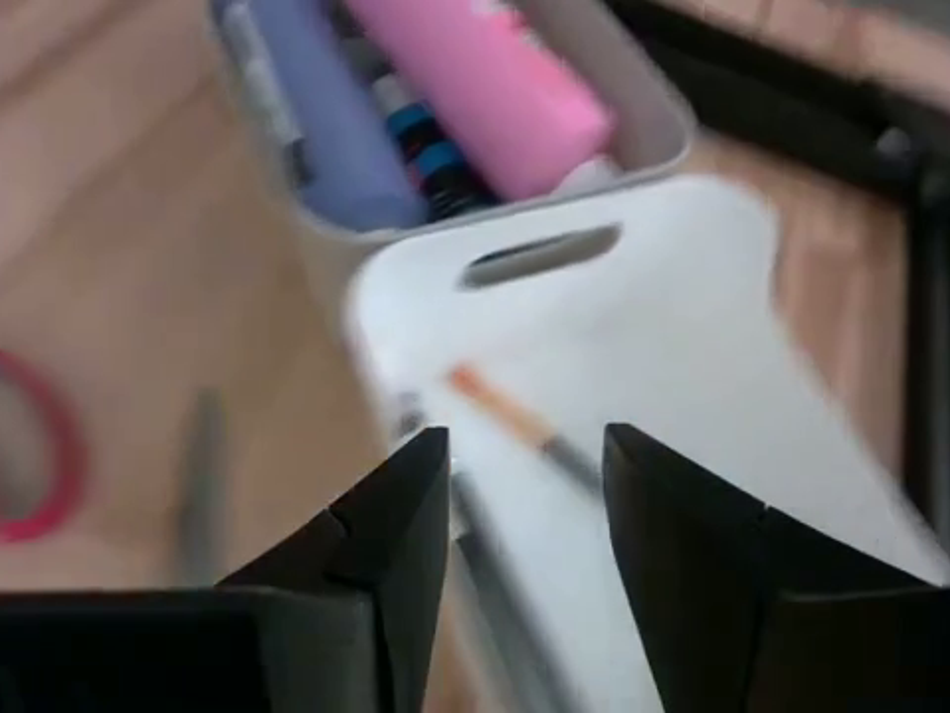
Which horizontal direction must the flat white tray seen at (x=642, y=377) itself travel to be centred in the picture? Left.
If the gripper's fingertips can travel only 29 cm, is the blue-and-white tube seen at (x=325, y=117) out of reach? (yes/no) No.
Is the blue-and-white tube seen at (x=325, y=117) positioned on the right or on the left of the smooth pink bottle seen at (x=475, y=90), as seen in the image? Left.
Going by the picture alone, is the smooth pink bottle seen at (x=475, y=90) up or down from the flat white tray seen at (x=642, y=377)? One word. Up.
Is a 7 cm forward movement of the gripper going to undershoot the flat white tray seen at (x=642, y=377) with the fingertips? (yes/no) Yes.
